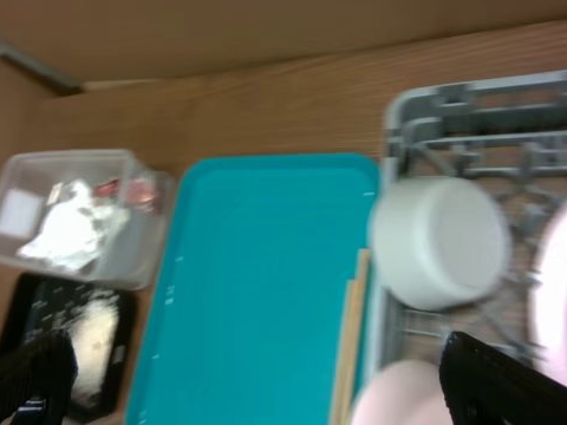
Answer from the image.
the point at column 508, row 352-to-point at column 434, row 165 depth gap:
8 centimeters.
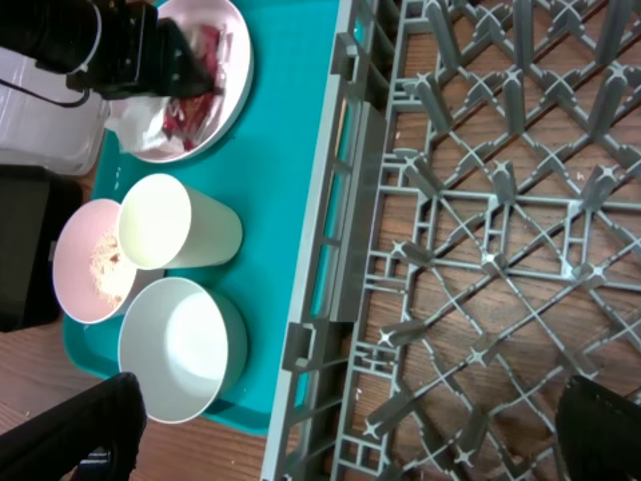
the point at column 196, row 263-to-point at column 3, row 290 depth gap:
19 centimeters.
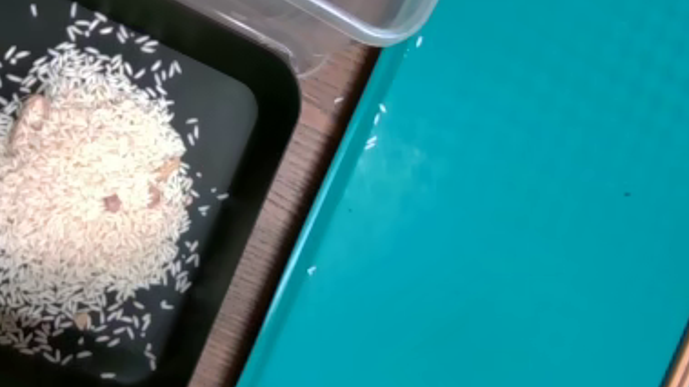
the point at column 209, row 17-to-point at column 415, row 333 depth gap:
8 centimeters.
